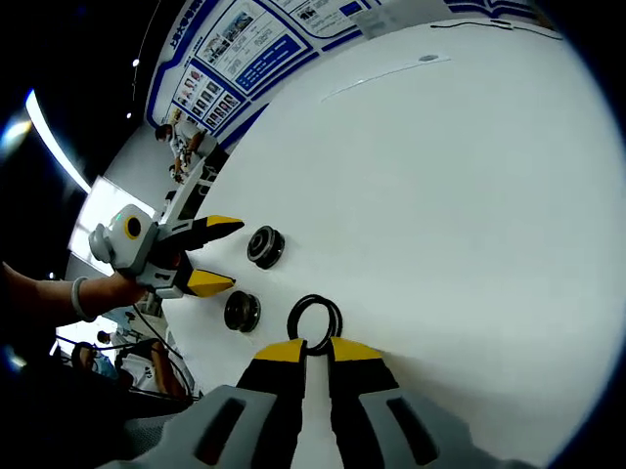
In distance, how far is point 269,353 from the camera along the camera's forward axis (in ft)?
0.267

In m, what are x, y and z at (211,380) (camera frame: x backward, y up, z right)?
(-0.190, -0.172, -0.130)

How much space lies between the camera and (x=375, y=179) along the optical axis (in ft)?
0.576

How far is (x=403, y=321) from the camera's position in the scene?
11.0cm

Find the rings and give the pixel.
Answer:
(315, 315)

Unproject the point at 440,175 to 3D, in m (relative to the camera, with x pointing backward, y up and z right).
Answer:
(-0.134, 0.052, 0.096)

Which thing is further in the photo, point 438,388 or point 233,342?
point 233,342

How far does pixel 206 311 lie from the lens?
10.36 inches

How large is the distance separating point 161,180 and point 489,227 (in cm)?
440.3

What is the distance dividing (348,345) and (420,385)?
5.2cm

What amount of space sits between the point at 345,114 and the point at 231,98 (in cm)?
279.8

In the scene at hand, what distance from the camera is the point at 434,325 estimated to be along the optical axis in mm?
97

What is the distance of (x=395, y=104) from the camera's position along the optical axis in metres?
0.209

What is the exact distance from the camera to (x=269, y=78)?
5.905ft

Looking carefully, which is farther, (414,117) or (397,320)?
(414,117)

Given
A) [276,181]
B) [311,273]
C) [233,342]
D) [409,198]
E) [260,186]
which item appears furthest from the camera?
[260,186]

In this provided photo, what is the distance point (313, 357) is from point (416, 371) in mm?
75

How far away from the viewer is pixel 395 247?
0.444ft
